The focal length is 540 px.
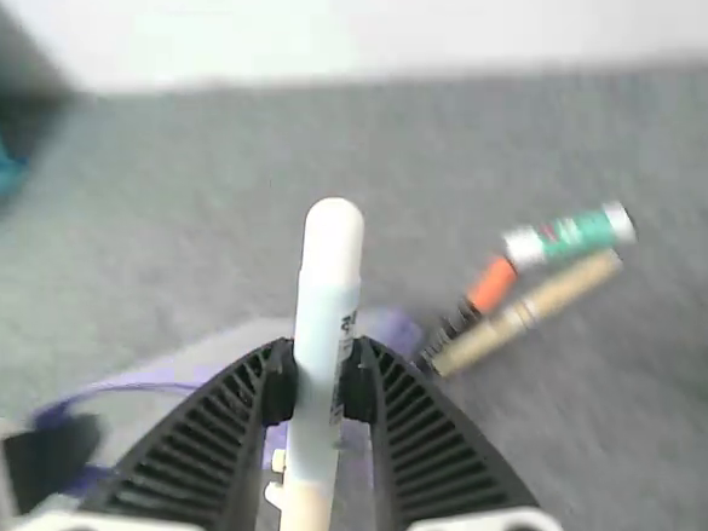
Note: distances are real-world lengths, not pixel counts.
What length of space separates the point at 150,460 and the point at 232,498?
0.015 meters

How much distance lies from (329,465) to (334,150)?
0.408m

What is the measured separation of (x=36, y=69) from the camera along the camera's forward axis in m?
0.568

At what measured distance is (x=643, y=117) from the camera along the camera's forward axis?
1.450 ft

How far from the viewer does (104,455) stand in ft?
1.333

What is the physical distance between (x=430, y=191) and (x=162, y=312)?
24.9 centimetres

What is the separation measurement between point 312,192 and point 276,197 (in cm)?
3.5

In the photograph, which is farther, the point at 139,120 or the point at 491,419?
the point at 139,120

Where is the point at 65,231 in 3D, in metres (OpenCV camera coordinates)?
(-0.287, -0.034, 0.550)

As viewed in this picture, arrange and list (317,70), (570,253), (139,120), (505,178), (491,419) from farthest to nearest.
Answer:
(139,120), (317,70), (505,178), (570,253), (491,419)

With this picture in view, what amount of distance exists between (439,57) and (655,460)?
0.346 m

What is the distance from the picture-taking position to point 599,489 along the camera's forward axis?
314 millimetres

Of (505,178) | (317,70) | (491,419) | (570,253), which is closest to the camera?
(491,419)

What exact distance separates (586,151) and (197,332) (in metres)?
0.346

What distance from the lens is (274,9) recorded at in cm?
46.1

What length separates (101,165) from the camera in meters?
0.592

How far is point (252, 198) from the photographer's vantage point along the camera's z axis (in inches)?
20.00

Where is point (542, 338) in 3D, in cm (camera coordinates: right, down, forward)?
(12.8, 4.9, 37.0)

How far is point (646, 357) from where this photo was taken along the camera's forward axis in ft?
1.136

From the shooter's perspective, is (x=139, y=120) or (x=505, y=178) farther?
(x=139, y=120)

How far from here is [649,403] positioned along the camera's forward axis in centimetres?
33.2

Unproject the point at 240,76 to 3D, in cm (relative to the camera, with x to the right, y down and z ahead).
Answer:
(-10.9, -18.2, 52.8)

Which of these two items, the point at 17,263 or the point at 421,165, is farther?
the point at 17,263
